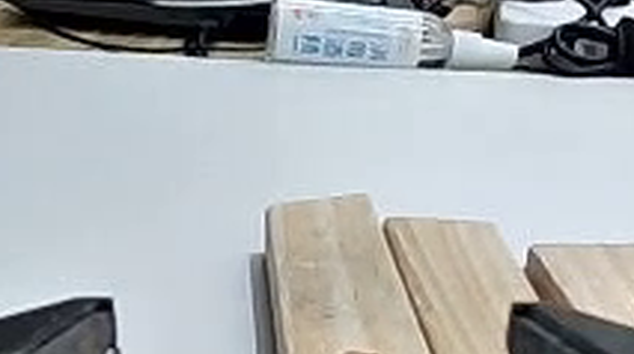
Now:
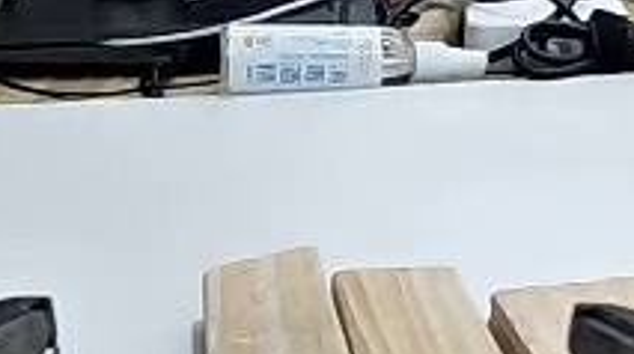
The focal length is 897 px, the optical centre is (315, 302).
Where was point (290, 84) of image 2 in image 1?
[332, 58]
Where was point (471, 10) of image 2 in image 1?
[504, 7]
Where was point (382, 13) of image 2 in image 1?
[418, 1]
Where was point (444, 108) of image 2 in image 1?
[478, 92]
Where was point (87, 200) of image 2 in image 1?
[143, 141]
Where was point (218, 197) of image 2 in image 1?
[266, 150]
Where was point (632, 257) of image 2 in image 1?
out of view
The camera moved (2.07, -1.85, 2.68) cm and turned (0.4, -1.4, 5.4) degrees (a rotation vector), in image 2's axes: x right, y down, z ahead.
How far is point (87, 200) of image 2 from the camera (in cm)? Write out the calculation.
Match in image 1: (143, 141)
Lens distortion: small
Without the rotation = (143, 141) rotated by (-0.4, 1.4, -5.4) degrees = (152, 164)
Disparity in x = 152 - 87 = 65 px
Pixels from centre = 152 - 315 = -163 px
Depth = (focal length * move right - pixels from centre * move ahead) / disparity = (897 * 2.07 - (-163) * 2.68) / 65 = (1856.79 - (-436.84)) / 65 = 2293.63 / 65 = 35.3 cm
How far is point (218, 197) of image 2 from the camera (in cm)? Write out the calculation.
Match in image 1: (266, 150)
Lens distortion: small
Without the rotation = (266, 150) rotated by (-0.4, 1.4, -5.4) degrees = (274, 161)
Disparity in x = 274 - 218 = 56 px
Pixels from centre = 274 - 315 = -41 px
Depth = (focal length * move right - pixels from centre * move ahead) / disparity = (897 * 2.07 - (-41) * 2.68) / 56 = (1856.79 - (-109.88)) / 56 = 1966.67 / 56 = 35.1 cm
